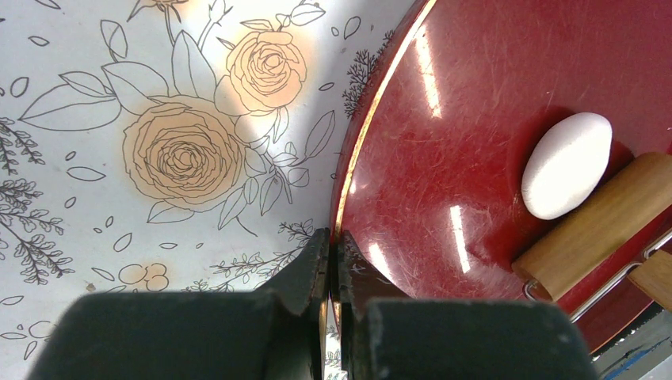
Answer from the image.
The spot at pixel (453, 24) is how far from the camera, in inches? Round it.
I'd say 5 inches.
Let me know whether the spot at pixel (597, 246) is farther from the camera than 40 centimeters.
No.
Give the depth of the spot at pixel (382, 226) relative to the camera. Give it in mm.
The spot at pixel (382, 226) sits about 154 millimeters away.
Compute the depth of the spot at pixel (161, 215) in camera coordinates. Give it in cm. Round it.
It's about 12 centimeters away.
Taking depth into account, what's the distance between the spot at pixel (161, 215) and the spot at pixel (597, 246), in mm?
Best guess: 214 millimeters.
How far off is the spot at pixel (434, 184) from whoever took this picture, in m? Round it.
I'd estimate 0.16 meters.
